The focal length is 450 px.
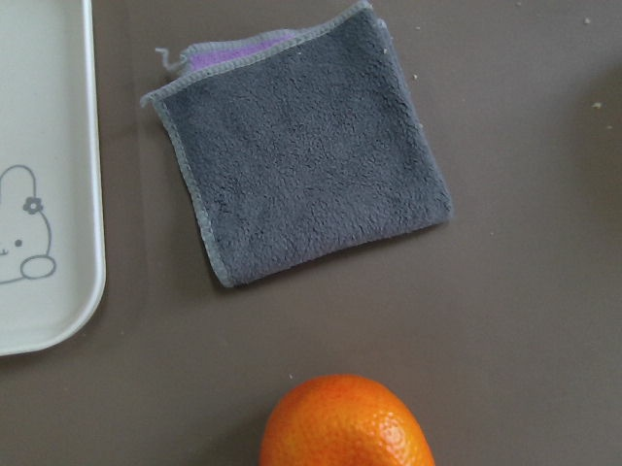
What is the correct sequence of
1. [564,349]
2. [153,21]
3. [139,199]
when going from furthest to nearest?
[153,21], [139,199], [564,349]

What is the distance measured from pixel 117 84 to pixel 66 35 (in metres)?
0.045

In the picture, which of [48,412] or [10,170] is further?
[10,170]

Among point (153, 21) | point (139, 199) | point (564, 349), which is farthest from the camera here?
point (153, 21)

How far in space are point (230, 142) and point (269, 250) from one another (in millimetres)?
63

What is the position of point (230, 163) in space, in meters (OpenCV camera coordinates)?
(-0.042, -0.035, 0.234)

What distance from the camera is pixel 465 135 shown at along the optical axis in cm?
24.3

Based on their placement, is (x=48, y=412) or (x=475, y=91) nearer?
(x=48, y=412)

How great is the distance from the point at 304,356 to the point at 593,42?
0.772 ft

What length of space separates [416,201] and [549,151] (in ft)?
0.265

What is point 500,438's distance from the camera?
21.3 cm

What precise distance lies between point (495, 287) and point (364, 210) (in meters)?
0.077

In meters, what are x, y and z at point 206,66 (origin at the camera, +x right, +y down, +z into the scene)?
(-0.056, -0.088, 0.240)

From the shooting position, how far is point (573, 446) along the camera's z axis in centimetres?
21.1

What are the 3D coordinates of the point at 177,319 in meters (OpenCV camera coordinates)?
(-0.069, 0.045, 0.228)

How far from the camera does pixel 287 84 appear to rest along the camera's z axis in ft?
0.792

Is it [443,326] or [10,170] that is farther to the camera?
[10,170]

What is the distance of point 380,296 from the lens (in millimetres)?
227

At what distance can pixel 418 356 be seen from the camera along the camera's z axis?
8.72 inches

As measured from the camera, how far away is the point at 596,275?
0.742 feet

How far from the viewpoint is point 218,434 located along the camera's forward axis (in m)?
0.217

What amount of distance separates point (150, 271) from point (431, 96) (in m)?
0.178

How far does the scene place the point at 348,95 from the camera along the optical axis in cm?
23.8
